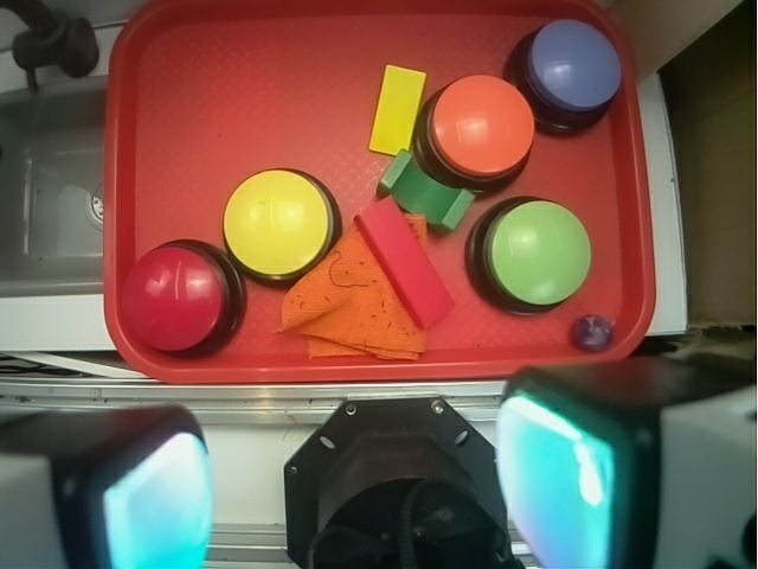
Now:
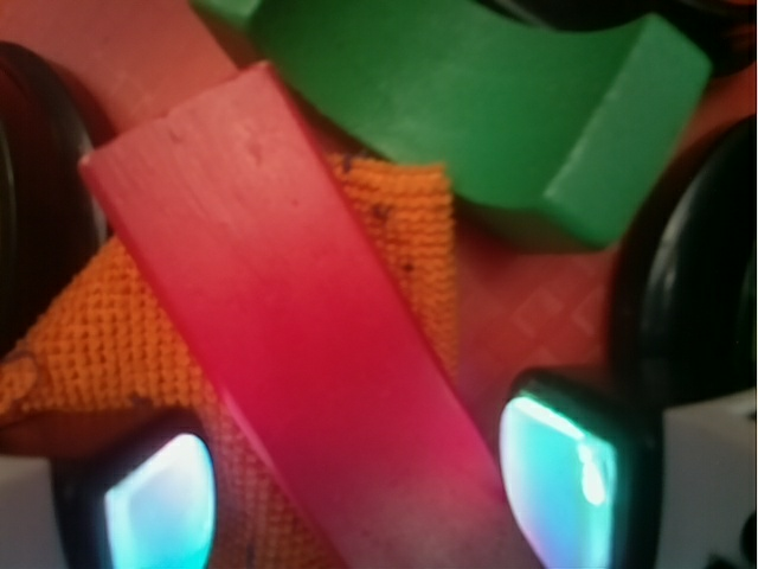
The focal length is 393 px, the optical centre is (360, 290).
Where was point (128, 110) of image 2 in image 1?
[340, 196]
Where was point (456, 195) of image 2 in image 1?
[426, 221]
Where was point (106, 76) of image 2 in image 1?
[332, 186]
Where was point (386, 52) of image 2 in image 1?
[412, 190]
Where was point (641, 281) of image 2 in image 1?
[470, 240]
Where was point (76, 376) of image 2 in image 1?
[346, 257]
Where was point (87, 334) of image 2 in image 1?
[348, 249]
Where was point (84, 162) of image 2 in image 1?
[358, 212]
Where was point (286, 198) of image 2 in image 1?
[395, 221]
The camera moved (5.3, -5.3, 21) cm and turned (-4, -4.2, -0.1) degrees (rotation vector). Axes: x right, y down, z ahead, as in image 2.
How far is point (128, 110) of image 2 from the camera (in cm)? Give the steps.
Match in image 1: (340, 196)
Lens distortion: too large to triangulate
Estimated depth ≈ 7.5 cm
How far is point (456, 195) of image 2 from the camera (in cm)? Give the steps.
Match in image 1: (426, 221)
Lens distortion: small
Corrected for the turn = (426, 221) rotated by (4, 4.2, 0.1) degrees = (457, 191)
Shift in y = 191 - 195 = -4 px, too small to triangulate
Estimated depth ≈ 5.9 cm
